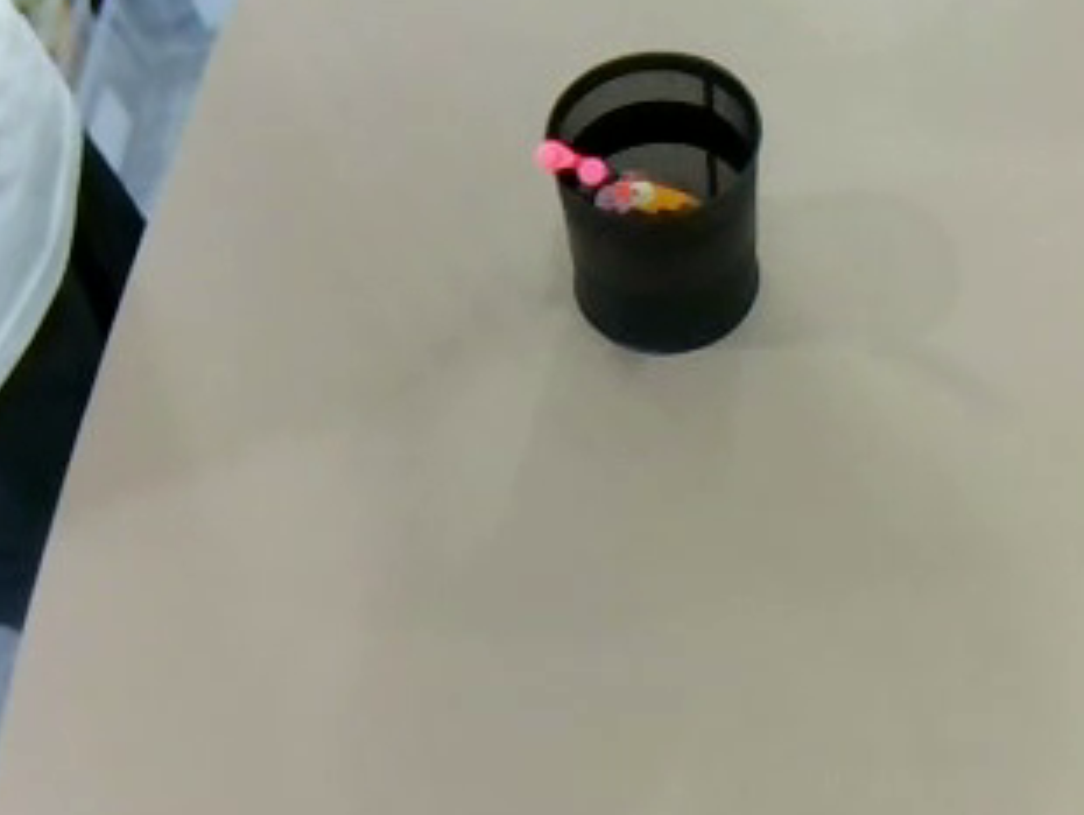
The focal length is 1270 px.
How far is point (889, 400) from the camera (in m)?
0.52
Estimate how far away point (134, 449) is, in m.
0.55
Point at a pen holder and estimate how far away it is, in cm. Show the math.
Pixel: (662, 281)
Endpoints: (653, 54), (653, 351)
Span in the image = 351 - 54 = 297 px
Real span ≈ 12.4 cm
Depth = focal length * real span / span in the image = 1270 * 12.4 / 297 = 53.0 cm
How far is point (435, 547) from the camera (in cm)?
51.7
